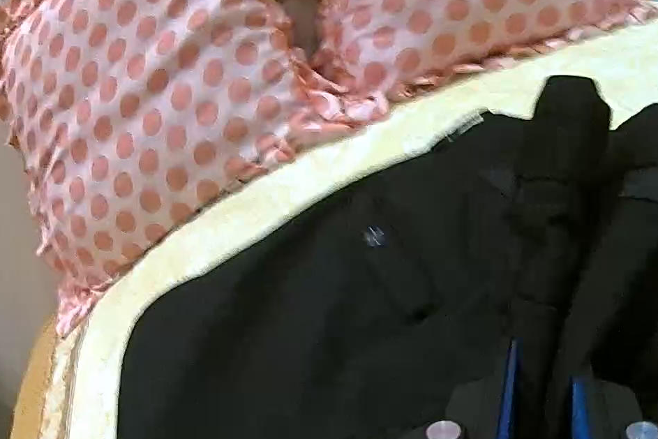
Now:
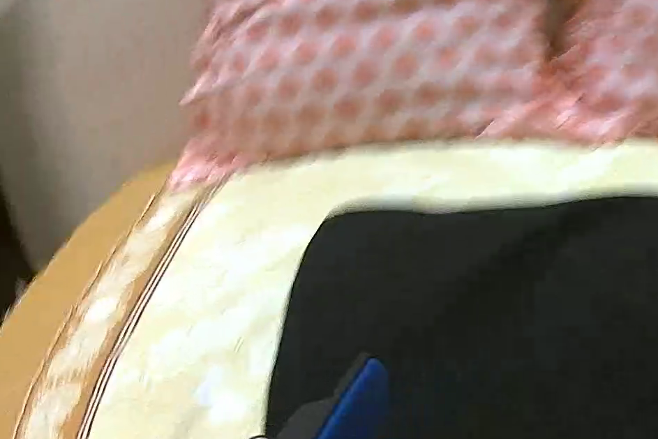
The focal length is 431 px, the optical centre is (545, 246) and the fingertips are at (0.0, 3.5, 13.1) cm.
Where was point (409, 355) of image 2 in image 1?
[188, 424]
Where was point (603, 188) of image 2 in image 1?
[359, 175]
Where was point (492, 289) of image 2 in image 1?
[229, 343]
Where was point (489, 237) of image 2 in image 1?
[218, 287]
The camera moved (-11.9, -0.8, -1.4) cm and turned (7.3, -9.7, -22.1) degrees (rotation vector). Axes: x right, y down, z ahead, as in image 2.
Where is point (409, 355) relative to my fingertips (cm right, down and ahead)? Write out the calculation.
Same point in image 1: (188, 424)
Lens distortion: too large to triangulate
Estimated depth ≈ 19.2 cm
Right of the camera ≈ -6.5 cm
Down from the camera ≈ 5.2 cm
From the fingertips = (right, down, depth) - fingertips = (-6.5, 5.2, 19.2) - (0.0, 3.5, 13.1) = (-6.5, 1.7, 6.1) cm
If I closed now, would that point be between the fingertips? no
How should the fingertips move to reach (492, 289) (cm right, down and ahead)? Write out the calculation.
Same point in image 1: (229, 343)
Lens distortion: too large to triangulate
Estimated depth ≈ 22.4 cm
Right of the camera = (x - centre x) × depth / focal length = (492 - 545) × 22.4 / 431 = -2.8 cm
Down from the camera = (y - centre y) × depth / focal length = (289 - 246) × 22.4 / 431 = 2.2 cm
From the fingertips = (right, down, depth) - fingertips = (-2.8, 2.2, 22.4) - (0.0, 3.5, 13.1) = (-2.8, -1.3, 9.3) cm
If I closed now, would that point be between the fingertips? no
